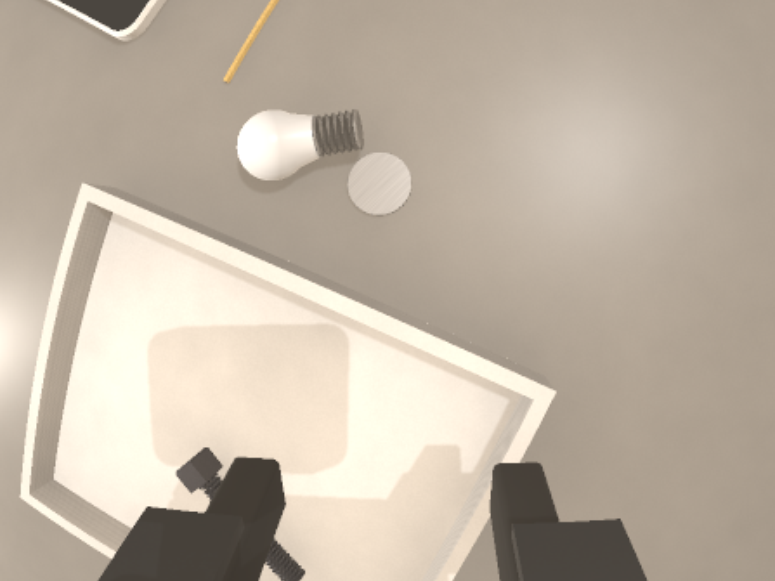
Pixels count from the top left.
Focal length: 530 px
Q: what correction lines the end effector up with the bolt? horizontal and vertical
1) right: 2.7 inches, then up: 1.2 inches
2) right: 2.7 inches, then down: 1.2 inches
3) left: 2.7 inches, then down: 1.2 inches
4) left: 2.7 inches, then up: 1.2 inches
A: 3) left: 2.7 inches, then down: 1.2 inches
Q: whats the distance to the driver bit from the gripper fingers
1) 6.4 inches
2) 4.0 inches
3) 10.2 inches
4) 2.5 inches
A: 1) 6.4 inches
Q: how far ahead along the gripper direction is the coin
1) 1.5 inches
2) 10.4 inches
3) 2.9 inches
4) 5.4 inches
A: 3) 2.9 inches
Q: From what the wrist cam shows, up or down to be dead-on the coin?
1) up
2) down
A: 1) up
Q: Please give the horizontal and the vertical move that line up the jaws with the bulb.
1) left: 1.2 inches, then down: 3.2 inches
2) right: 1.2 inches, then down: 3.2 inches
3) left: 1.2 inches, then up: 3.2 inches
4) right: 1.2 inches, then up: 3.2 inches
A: 3) left: 1.2 inches, then up: 3.2 inches
